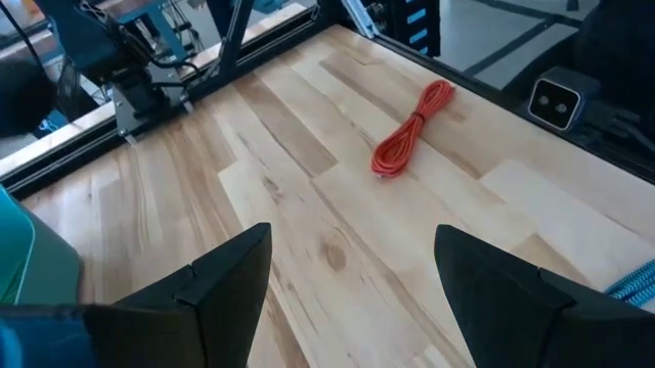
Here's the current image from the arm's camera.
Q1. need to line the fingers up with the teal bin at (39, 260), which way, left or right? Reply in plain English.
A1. Looks like left.

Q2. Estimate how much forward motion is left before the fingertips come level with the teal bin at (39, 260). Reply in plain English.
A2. 188mm more.

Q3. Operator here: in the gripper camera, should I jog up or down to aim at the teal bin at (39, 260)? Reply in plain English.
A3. The gripper should go down.

